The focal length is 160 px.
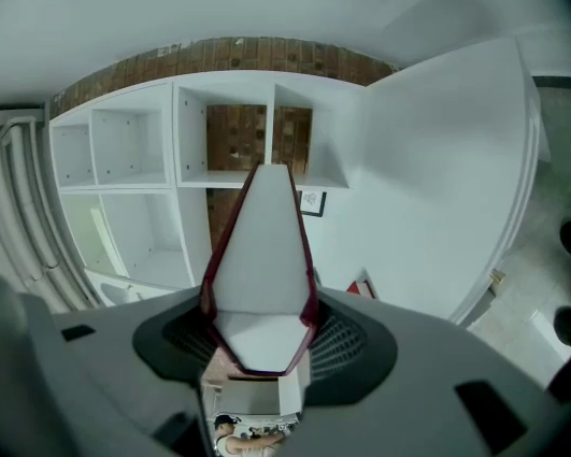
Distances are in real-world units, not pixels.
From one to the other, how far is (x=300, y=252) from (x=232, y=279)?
0.04m

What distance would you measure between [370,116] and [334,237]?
0.40 metres

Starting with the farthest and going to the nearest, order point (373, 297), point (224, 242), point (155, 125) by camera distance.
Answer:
point (155, 125) > point (373, 297) > point (224, 242)

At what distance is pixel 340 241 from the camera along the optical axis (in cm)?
54.4

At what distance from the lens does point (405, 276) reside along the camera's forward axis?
0.28 meters

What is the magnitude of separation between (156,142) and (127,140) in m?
0.12

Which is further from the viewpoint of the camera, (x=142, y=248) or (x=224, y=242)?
(x=142, y=248)

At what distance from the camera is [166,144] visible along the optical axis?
1.057 feet

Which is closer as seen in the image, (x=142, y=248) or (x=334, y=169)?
(x=334, y=169)

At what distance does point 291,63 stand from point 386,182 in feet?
2.04

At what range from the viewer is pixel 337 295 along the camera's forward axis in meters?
0.09

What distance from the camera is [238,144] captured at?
613mm

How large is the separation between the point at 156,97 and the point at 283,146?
1.665 ft

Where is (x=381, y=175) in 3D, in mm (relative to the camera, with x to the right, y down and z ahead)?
(223, -115, 340)

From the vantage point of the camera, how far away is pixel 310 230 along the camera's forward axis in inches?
29.21

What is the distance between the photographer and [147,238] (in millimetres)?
644

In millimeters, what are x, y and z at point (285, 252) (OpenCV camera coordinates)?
(0, 15, 101)

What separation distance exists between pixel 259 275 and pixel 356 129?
483 millimetres

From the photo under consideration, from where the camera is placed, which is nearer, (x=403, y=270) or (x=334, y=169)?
(x=403, y=270)

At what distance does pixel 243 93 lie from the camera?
1.188 ft

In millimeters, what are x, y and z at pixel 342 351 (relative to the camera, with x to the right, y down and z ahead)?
(29, 60, 70)

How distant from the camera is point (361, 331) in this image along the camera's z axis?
59 millimetres

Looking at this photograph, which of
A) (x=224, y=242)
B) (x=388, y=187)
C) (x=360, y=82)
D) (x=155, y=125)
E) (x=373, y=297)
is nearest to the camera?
(x=224, y=242)
